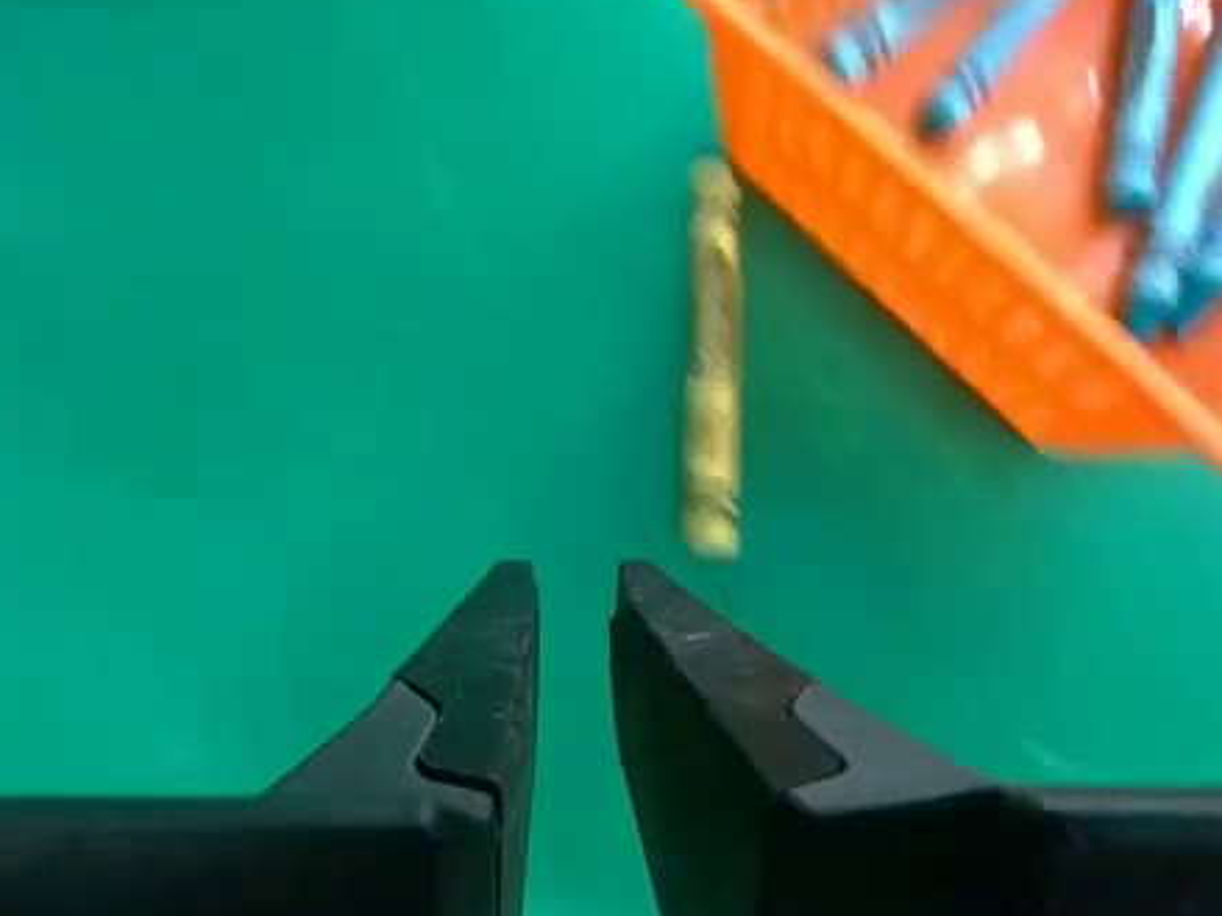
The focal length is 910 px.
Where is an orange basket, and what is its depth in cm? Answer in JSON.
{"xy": [956, 254], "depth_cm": 13.7}
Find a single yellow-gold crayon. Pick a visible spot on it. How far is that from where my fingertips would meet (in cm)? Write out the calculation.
Where the fingertips would meet: at (589, 613), depth: about 10.9 cm
Single yellow-gold crayon: at (711, 354), depth: about 17.7 cm
Ahead = object depth - fingertip depth = 17.7 - 10.9 = 6.8 cm
Right of the fingertips: about 3.0 cm
Down from the fingertips: about -3.9 cm
Straight-line distance = sqrt(ahead^2 + right^2 + down^2) = sqrt(6.8^2 + 3.0^2 + (-3.9)^2) = 8.4 cm
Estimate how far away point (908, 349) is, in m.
0.18
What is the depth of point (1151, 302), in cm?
16.8
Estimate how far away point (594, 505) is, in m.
0.18
